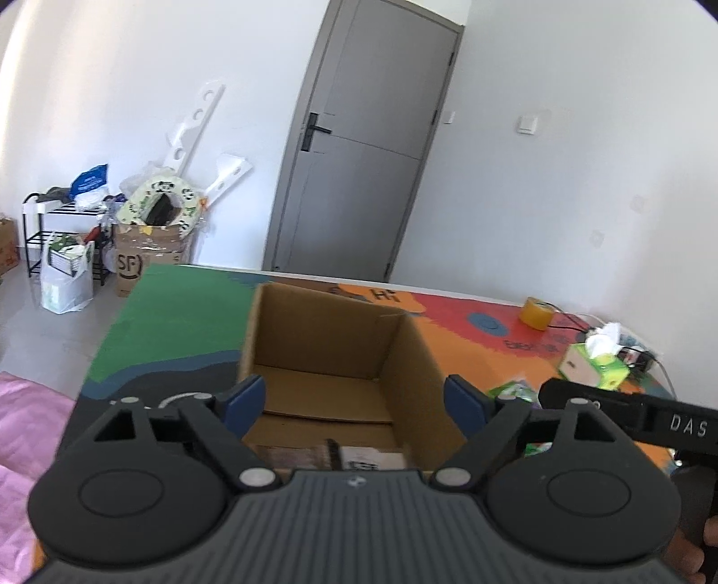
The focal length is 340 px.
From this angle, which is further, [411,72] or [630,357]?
[411,72]

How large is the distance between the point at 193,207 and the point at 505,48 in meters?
1.813

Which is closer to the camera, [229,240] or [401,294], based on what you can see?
[401,294]

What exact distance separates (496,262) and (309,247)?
1156mm

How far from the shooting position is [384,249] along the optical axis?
223.6cm

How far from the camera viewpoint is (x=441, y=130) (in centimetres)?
183.2

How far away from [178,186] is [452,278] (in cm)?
143.3

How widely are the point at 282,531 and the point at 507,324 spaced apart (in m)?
0.718

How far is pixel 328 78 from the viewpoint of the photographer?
1.588m

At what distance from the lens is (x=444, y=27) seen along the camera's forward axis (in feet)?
5.115

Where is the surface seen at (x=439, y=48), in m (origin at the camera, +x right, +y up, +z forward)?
(0.524, 1.602, 1.634)

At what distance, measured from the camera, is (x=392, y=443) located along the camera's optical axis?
0.300 meters

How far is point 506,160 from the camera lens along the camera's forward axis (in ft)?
4.356

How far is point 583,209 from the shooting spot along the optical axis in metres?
0.955

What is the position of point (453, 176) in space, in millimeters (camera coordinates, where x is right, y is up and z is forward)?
(537, 686, 1713)

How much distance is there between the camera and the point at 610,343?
0.491m

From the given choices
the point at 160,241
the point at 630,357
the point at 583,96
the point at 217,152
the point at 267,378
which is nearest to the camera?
the point at 267,378

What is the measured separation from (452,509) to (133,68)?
2.140m

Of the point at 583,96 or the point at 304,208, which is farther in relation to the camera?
the point at 304,208

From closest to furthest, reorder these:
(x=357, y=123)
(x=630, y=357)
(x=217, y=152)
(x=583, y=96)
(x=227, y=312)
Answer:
1. (x=227, y=312)
2. (x=630, y=357)
3. (x=583, y=96)
4. (x=217, y=152)
5. (x=357, y=123)

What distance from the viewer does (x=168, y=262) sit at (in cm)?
150.9

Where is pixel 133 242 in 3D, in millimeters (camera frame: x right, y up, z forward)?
(-1108, 291, 1382)

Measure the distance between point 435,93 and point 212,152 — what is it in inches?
55.03
